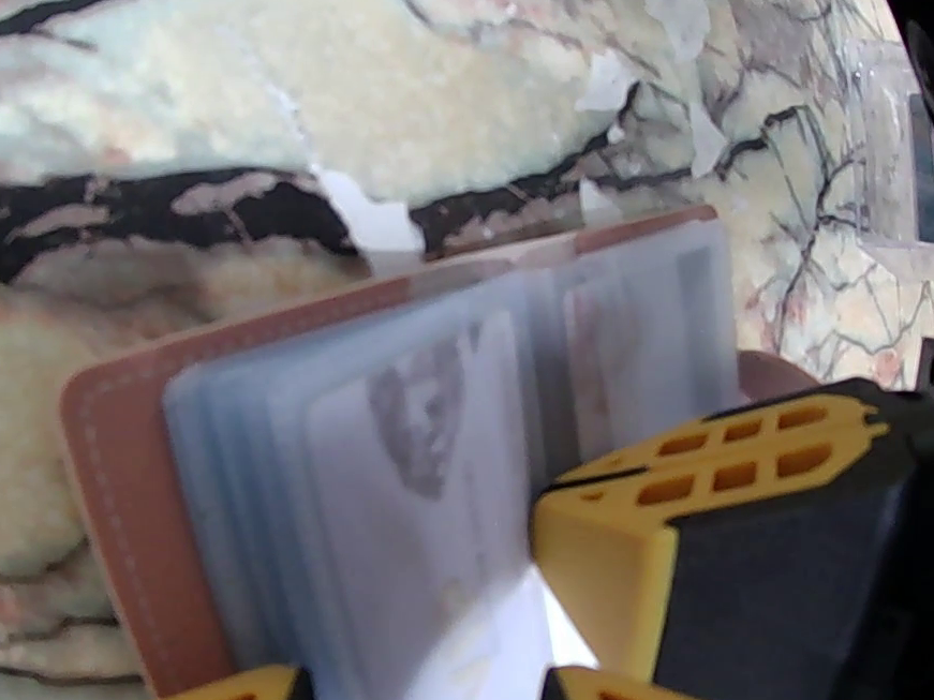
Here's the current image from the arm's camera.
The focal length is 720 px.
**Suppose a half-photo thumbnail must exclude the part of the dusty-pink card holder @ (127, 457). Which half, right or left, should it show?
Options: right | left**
right

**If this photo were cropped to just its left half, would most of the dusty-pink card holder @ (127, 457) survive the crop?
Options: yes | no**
yes

